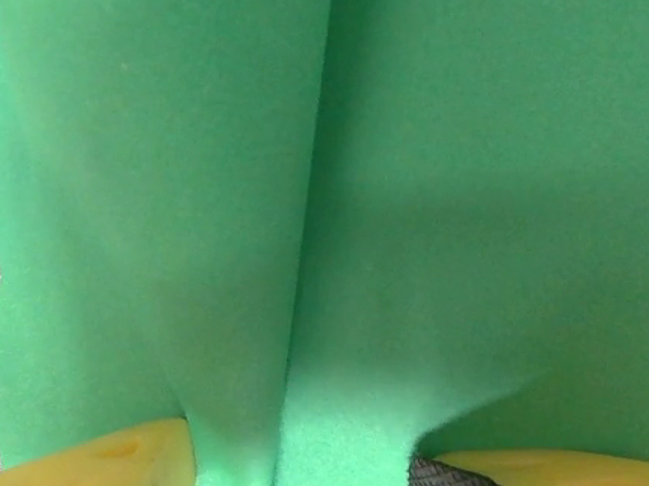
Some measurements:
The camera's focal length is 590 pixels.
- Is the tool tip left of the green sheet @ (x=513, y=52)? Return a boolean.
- true
